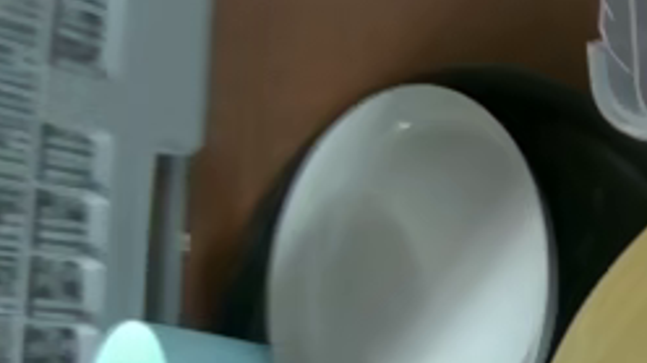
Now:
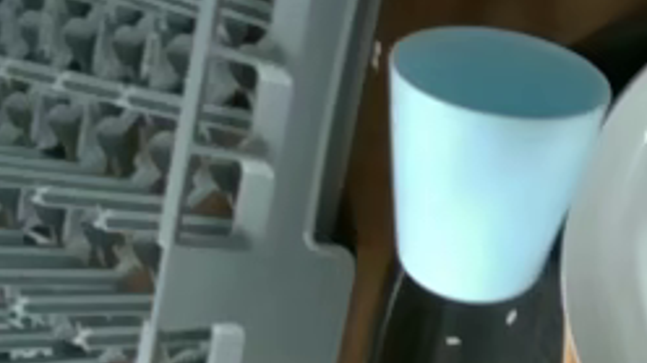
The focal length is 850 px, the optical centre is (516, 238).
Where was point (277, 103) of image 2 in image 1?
[97, 282]
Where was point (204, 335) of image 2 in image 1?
out of view
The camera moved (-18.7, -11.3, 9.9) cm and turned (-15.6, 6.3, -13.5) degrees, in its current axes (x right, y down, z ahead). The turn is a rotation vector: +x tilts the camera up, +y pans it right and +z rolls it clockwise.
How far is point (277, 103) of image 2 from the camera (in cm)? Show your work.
Match in image 1: (97, 282)
Lens distortion: small
Corrected for the turn = (97, 282) rotated by (15.6, -6.3, 13.5) degrees = (-16, -79)
Shift in x = -16 − 277 = -293 px
Pixels from centre = -16 − 516 = -532 px
Depth = (focal length × move right − pixels from centre × move ahead) ÷ shift = (850 × (-18.7) − (-532) × 9.9) ÷ (-293) = (-15895 − (-5266.8)) ÷ (-293) = -10628.2 ÷ (-293) = 36.3 cm
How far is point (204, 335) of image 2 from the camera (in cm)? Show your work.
Match in image 1: out of view, so can't triangulate
Depth ≈ 35.7 cm
